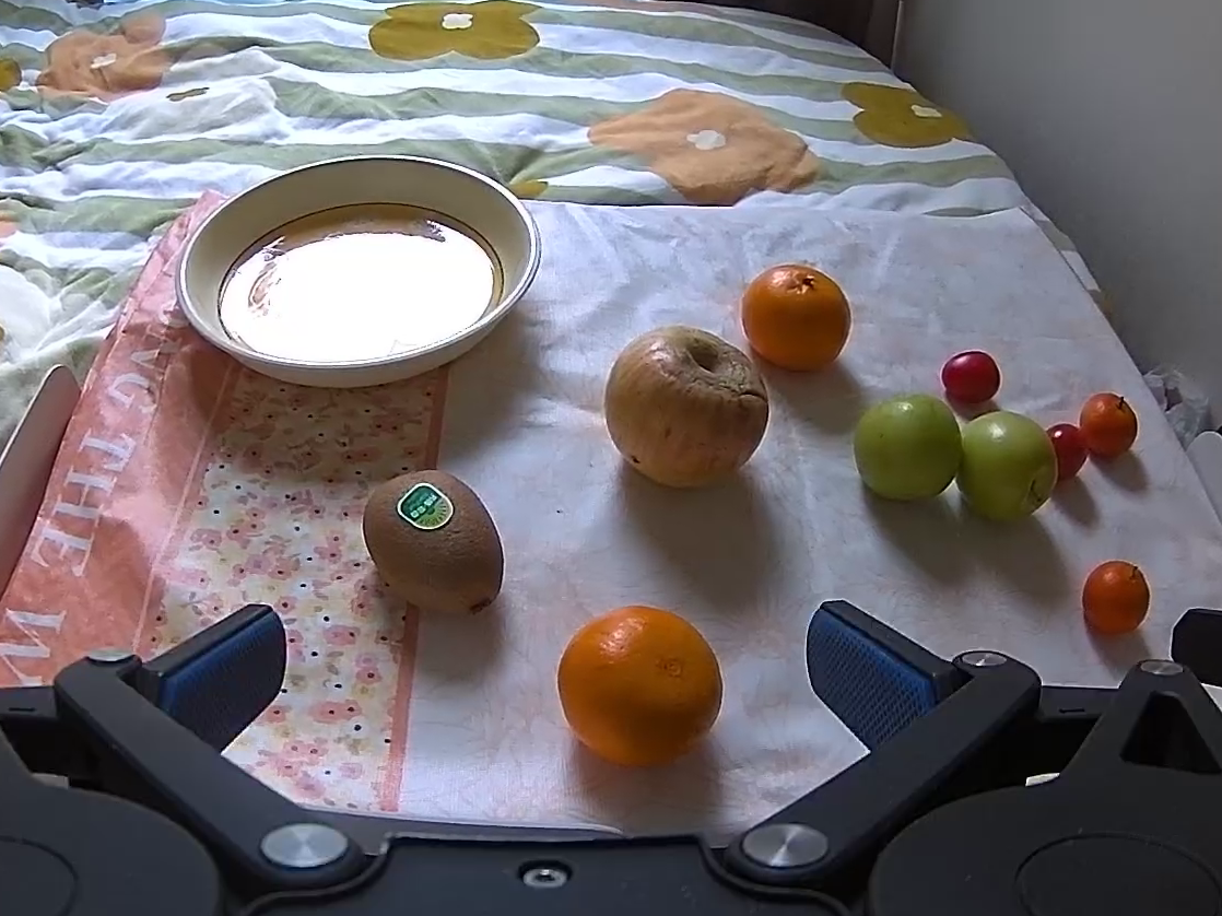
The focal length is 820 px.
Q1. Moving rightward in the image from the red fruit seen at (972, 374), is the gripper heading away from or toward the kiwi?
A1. Away from.

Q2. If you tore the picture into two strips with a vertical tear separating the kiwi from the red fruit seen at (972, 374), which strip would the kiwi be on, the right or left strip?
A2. Left.

